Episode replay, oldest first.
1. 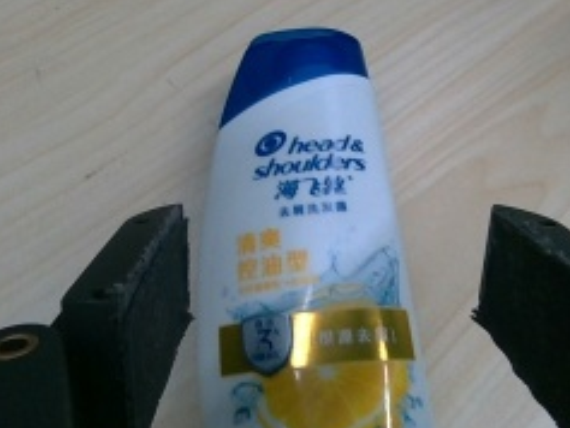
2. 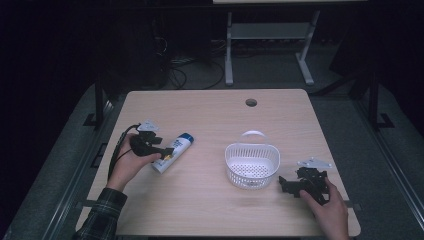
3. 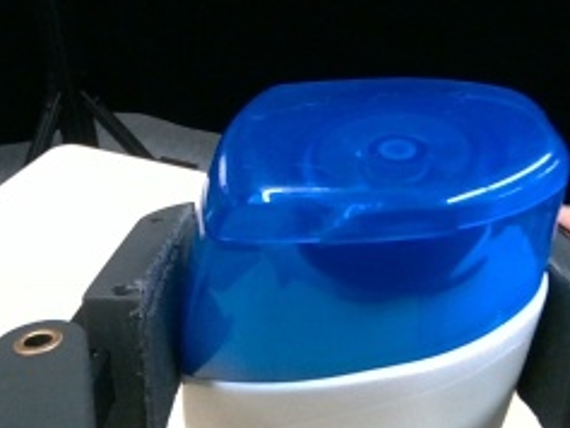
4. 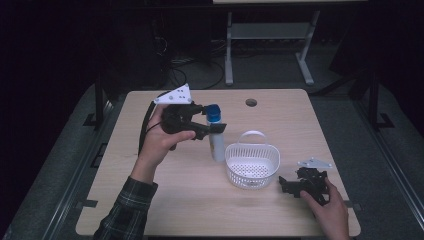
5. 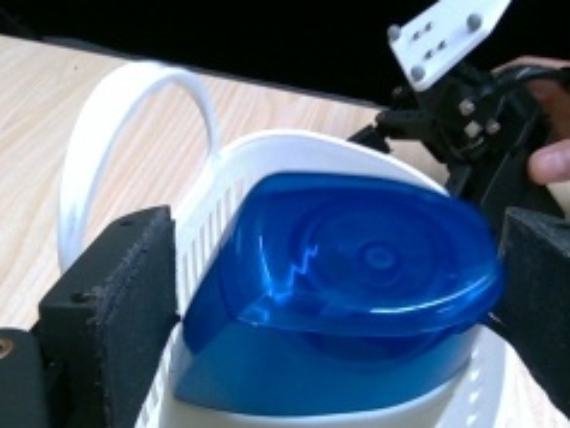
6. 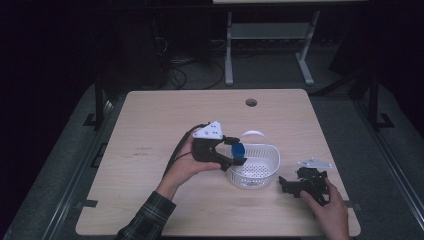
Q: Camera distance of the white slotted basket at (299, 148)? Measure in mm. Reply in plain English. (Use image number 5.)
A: In camera coordinates, the white slotted basket at (299, 148) has a depth of 220 millimetres.
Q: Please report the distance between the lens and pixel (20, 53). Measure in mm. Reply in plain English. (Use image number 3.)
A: From where the picture was taken, pixel (20, 53) is about 1434 millimetres away.
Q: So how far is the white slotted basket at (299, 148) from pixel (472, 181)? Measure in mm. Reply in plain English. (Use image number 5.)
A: The real-world distance between the white slotted basket at (299, 148) and pixel (472, 181) is approximately 100 millimetres.
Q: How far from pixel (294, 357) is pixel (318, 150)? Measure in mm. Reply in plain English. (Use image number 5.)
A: The direct distance between pixel (318, 150) and pixel (294, 357) works out to 150 millimetres.
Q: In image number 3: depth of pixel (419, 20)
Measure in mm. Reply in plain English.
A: The z-distance from the camera to pixel (419, 20) is 927 millimetres.
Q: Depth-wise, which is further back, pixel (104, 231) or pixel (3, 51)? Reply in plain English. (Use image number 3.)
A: Of pixel (104, 231) and pixel (3, 51), the more remote from the camera is pixel (3, 51).
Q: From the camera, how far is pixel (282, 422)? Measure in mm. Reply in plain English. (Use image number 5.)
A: The distance from the camera to pixel (282, 422) is 78 millimetres.
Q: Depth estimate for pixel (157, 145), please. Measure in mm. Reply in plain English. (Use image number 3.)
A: From the lens, pixel (157, 145) is about 1756 millimetres away.
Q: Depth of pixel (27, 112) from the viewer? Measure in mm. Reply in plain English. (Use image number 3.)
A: Seen from the camera, pixel (27, 112) lies at a depth of 1538 millimetres.
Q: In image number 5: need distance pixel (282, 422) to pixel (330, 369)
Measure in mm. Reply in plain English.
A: In the real scene, pixel (282, 422) and pixel (330, 369) are separated by 12 millimetres, point to point.
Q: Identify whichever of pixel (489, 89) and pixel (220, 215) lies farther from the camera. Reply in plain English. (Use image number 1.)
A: Checking pixel (489, 89) against pixel (220, 215), the farther from the camera turns out to be pixel (489, 89).
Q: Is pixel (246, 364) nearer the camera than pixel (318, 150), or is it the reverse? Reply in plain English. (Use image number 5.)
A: Between pixel (318, 150) and pixel (246, 364), the nearer to the camera turns out to be pixel (246, 364).
